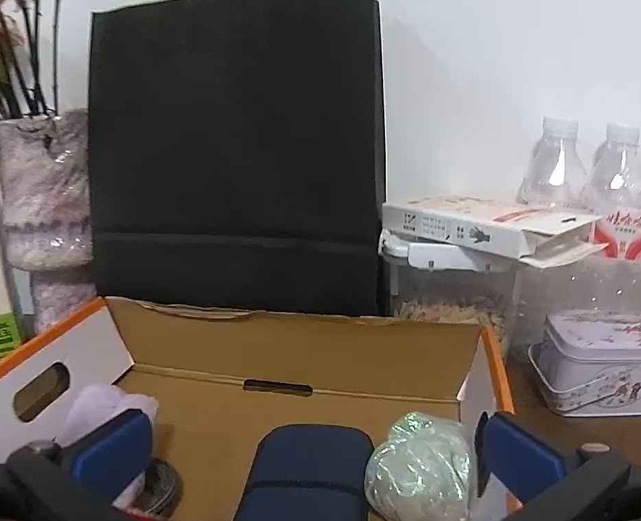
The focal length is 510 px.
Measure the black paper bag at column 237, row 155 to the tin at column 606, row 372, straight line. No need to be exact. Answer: About 33 centimeters
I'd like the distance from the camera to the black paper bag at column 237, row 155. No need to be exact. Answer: About 39 centimeters
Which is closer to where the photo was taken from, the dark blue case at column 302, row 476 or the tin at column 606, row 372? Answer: The dark blue case
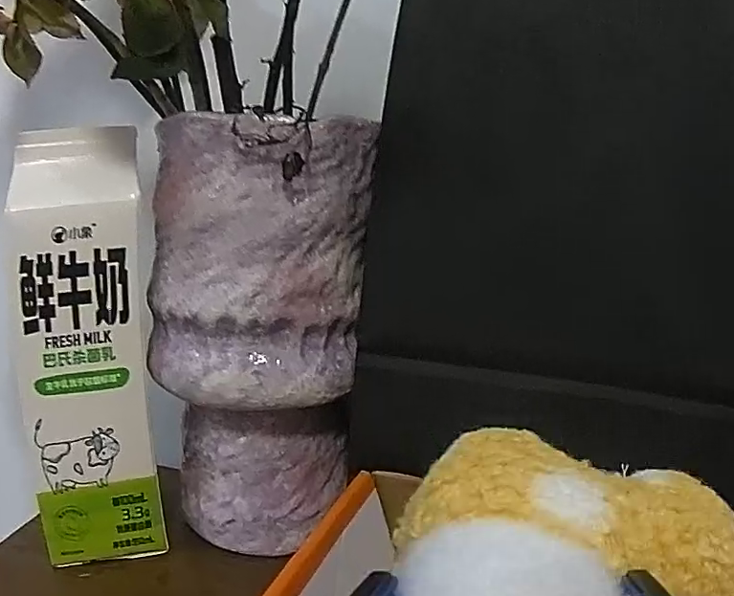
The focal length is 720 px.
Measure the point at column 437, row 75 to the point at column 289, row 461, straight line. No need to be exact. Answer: About 21 centimeters
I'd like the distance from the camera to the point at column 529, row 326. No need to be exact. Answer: About 32 centimeters
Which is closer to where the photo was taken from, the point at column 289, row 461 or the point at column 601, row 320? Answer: The point at column 601, row 320
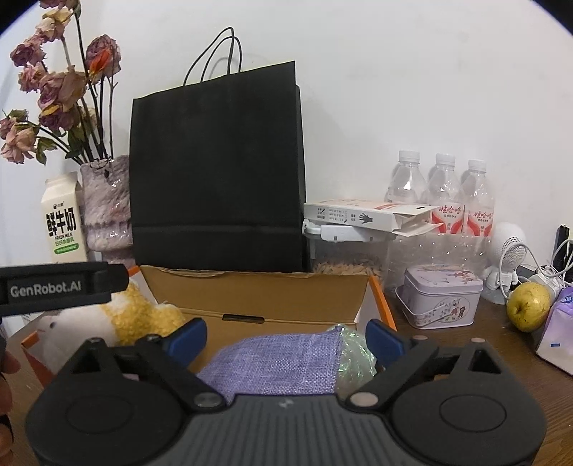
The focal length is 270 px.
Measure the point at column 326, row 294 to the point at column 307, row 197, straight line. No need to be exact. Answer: About 17 centimeters
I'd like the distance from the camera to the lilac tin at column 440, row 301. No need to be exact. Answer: About 29 centimeters
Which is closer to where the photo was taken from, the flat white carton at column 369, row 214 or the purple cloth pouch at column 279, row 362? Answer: The purple cloth pouch
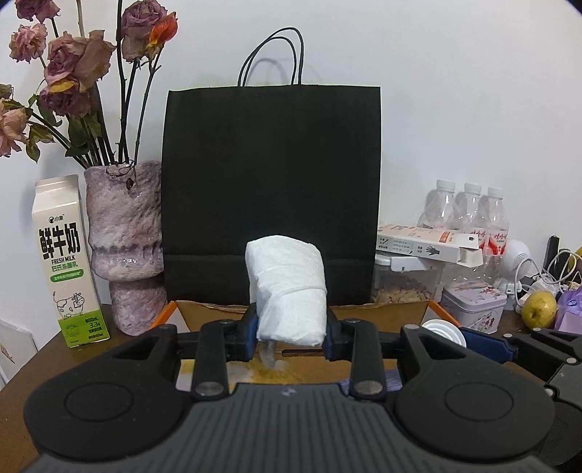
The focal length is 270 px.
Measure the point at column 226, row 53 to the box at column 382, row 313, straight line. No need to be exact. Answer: About 44 centimeters
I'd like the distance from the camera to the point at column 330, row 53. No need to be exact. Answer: About 35 centimeters
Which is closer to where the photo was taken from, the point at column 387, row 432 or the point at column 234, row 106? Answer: The point at column 387, row 432
